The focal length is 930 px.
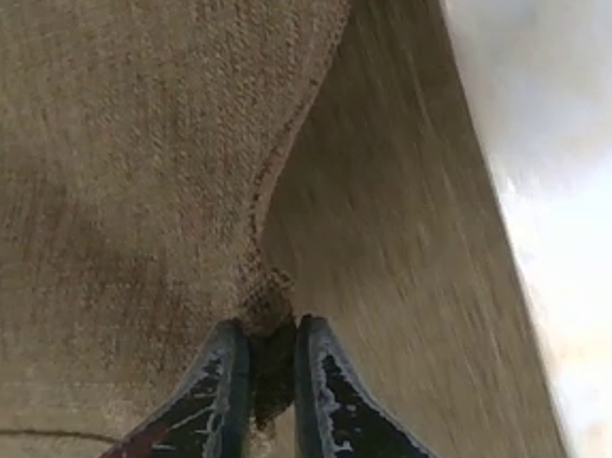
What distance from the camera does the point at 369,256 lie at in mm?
201

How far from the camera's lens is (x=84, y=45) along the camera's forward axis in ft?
0.632

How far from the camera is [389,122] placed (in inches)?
7.33

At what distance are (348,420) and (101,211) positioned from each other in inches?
4.70

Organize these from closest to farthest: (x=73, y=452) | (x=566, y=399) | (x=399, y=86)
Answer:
(x=399, y=86), (x=566, y=399), (x=73, y=452)

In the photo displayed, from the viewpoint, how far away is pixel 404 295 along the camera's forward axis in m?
0.203

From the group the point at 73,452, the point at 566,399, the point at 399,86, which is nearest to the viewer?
the point at 399,86

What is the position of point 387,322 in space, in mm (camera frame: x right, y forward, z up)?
(18, 207, -21)

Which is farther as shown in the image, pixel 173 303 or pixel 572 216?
pixel 173 303

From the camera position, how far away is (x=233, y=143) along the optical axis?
0.188m

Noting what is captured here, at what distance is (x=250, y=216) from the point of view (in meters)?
0.189

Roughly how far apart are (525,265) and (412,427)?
0.050 meters

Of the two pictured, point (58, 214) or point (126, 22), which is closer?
point (126, 22)

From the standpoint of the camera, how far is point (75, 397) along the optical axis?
0.732 feet

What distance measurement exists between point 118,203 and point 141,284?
0.75 inches

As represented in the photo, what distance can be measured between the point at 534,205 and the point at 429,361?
4.4cm

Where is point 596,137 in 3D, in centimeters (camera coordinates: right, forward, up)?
(5.6, 17.7, 1.8)

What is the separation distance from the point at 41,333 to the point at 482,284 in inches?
4.10

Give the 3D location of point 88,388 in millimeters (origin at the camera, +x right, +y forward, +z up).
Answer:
(-52, 221, -38)

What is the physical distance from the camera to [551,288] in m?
0.193

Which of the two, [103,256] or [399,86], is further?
[103,256]

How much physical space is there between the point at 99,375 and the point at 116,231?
37mm

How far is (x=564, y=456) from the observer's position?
20.9 centimetres
